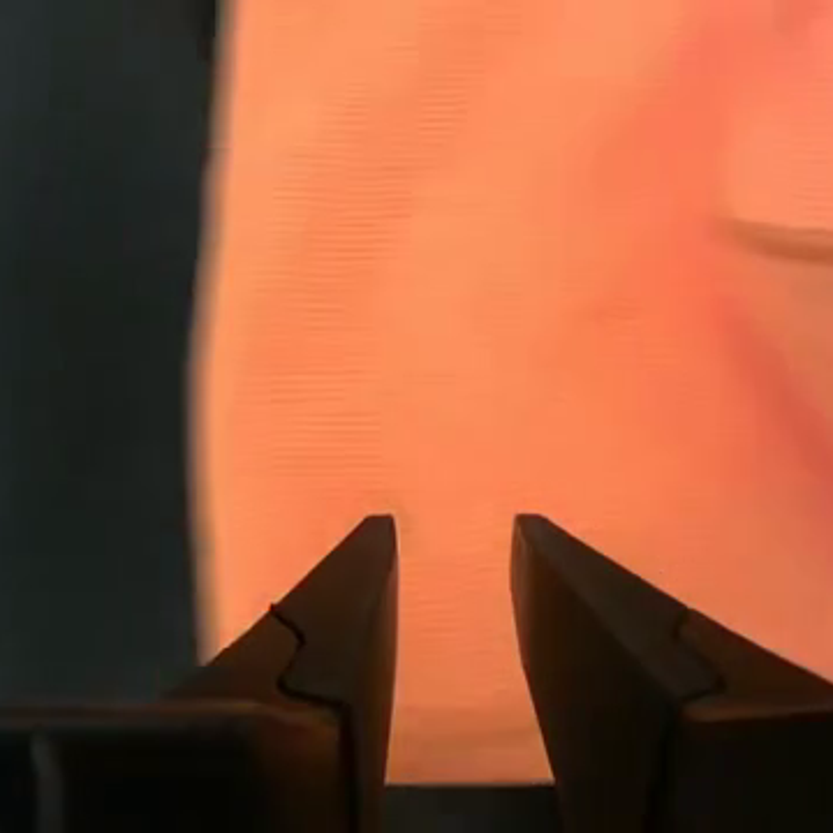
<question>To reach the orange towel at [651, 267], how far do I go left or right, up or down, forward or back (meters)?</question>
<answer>0.050 to the right; 0.031 up; 0.076 forward</answer>
